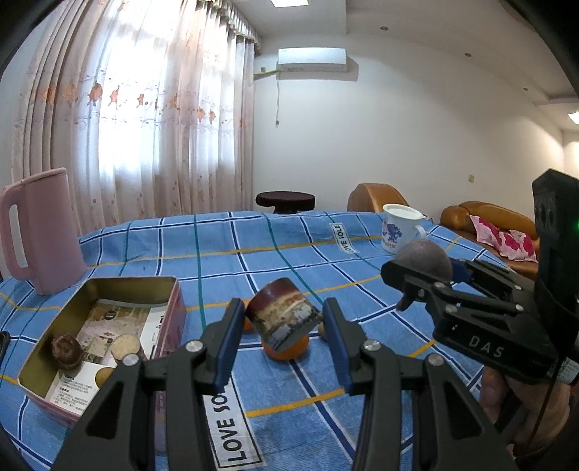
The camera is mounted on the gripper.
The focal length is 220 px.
larger camera distance pixel (177, 111) or pixel (172, 225): pixel (177, 111)
pixel (177, 111) → pixel (377, 253) length (cm): 141.6
pixel (395, 130) depth (cm): 208.7
depth diff pixel (377, 253) - pixel (436, 270) (cm): 33.2
